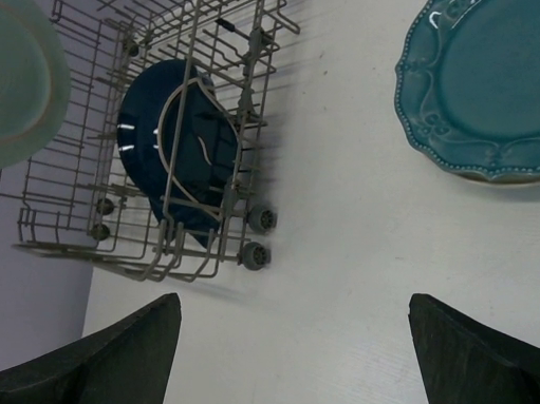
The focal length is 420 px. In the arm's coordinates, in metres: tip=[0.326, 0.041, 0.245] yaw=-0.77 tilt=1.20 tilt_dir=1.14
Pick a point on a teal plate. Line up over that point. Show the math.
Teal plate: pixel (516, 70)
Spot straight below the gripper: (504, 319)
Offset right in the picture ≈ 0.045 m
Offset up in the picture ≈ 0.185 m
Picture right, in the arm's axes = (cos(yaw), sin(yaw)) = (cos(-0.77), sin(-0.77)) = (0.718, -0.696)
Picture up, in the arm's axes = (-sin(yaw), cos(yaw)) = (0.696, 0.718)
Move = offset right × picture right + offset up × picture up = 0.045 × (0.718, -0.696) + 0.185 × (0.696, 0.718) = (0.161, 0.102) m
New position = tip + move = (0.326, 0.041) + (0.161, 0.102) = (0.487, 0.143) m
Distance to move = √(0.161² + 0.102²) = 0.191 m
Lined up before the move (within 0.02 m)? 0.191 ≥ 0.02, so no
